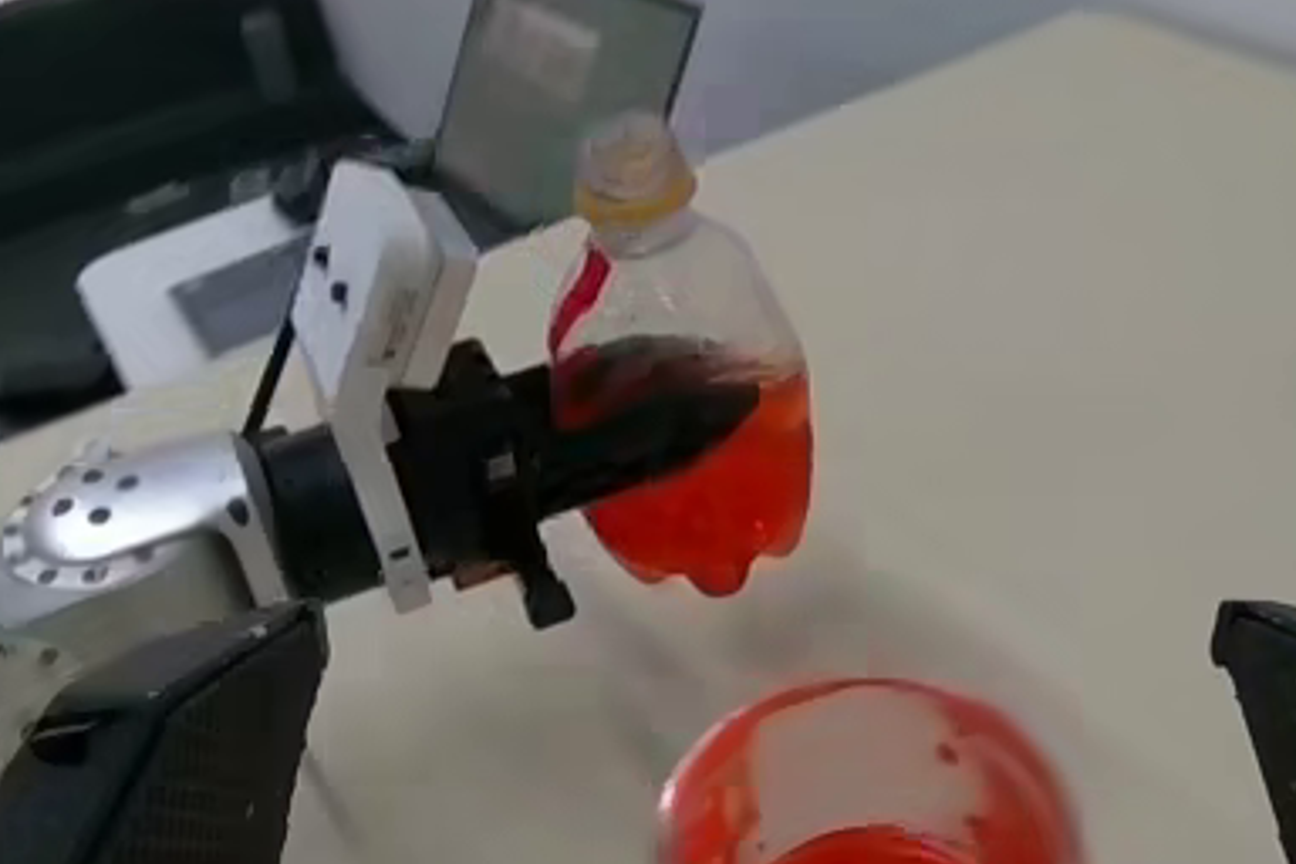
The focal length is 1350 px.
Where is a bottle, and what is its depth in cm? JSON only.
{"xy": [663, 305], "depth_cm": 36.5}
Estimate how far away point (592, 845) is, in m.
0.402
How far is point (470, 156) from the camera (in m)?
1.104
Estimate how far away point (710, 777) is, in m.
0.238
